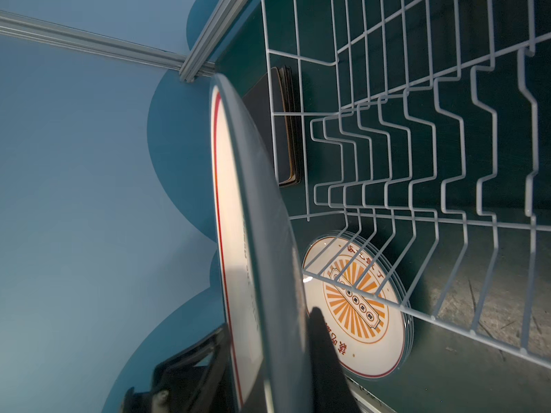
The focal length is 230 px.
- As seen in the photo, which lies farther from the camera: the character plate at (258, 214) or pixel (490, 153)?
- My answer is pixel (490, 153).
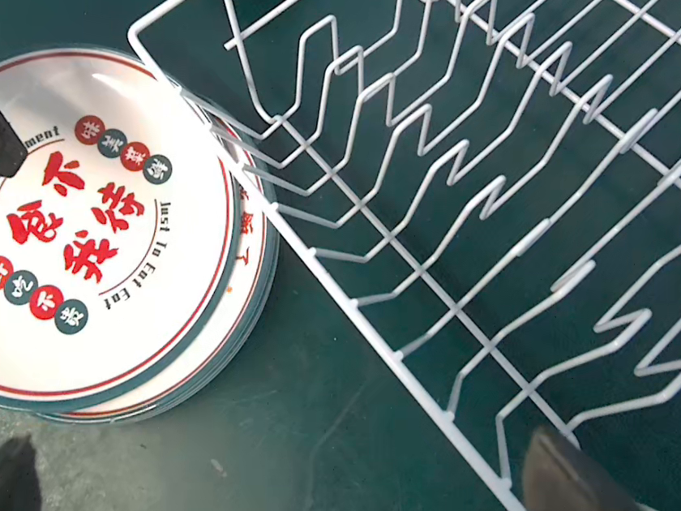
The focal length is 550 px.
- As seen in the photo, which lies farther from the camera: pixel (679, 254) or pixel (50, 380)?
- My answer is pixel (679, 254).
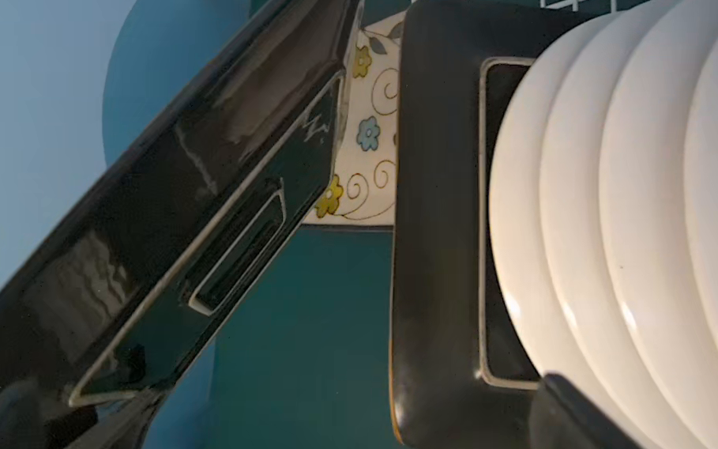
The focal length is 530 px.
- As seen in the photo, which lies farther from the camera: pixel (601, 41) or the flowered plate at (370, 136)?
- My answer is the flowered plate at (370, 136).
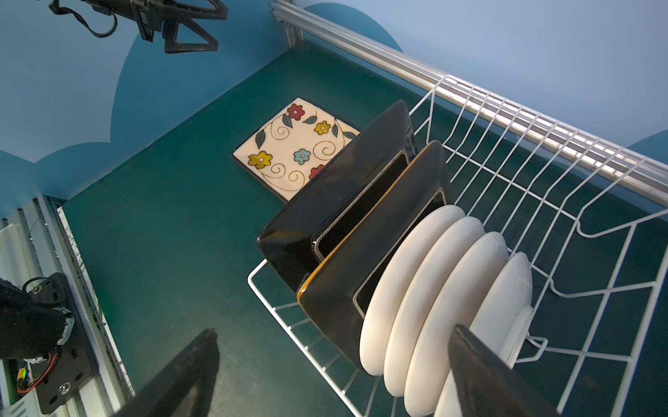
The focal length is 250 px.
- As seen in the photo, which lies farther from the camera: the round plates at (426, 286) or pixel (90, 281)?
- My answer is pixel (90, 281).
